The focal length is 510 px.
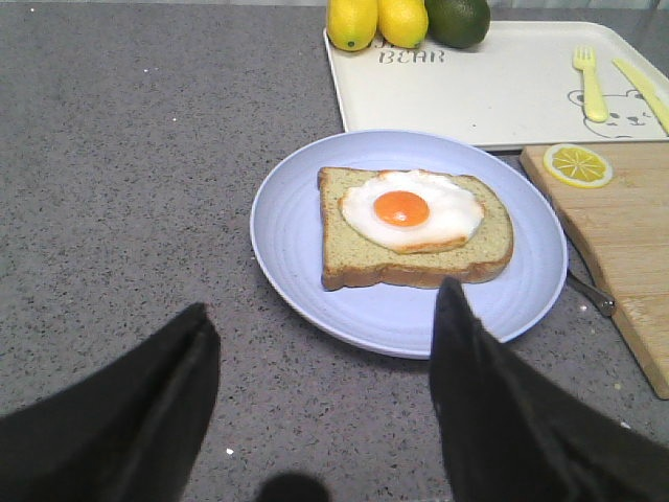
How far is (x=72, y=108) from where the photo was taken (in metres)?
0.51

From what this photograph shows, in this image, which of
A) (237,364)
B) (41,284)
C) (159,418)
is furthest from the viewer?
(41,284)

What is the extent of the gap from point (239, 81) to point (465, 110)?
24.4 centimetres

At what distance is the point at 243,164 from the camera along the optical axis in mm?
457

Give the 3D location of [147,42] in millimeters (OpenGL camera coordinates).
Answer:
(-222, 219, -612)

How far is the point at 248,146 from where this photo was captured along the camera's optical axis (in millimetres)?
476

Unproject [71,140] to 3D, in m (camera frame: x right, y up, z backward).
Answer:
(-0.239, 0.079, -0.468)

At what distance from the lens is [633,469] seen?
6.3cm

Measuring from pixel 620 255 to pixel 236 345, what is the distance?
0.28 m

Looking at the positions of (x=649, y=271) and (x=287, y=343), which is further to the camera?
(x=649, y=271)

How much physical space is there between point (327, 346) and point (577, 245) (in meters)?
0.21

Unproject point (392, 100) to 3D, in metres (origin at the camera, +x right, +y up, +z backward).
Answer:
(0.060, 0.134, -0.541)

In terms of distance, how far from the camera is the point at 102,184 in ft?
1.41

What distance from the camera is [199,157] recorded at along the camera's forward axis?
46.1 cm

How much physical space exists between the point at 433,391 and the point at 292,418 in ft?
0.65

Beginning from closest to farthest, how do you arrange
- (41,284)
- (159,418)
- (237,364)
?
(159,418) < (237,364) < (41,284)

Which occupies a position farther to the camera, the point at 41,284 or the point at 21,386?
the point at 41,284

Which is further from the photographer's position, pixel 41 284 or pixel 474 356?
pixel 41 284

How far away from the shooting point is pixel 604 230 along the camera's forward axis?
39.3 cm

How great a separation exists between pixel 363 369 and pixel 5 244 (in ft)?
0.90

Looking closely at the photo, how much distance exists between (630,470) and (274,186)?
0.35 metres

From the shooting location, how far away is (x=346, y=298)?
13.81 inches

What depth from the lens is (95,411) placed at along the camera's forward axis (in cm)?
7.2
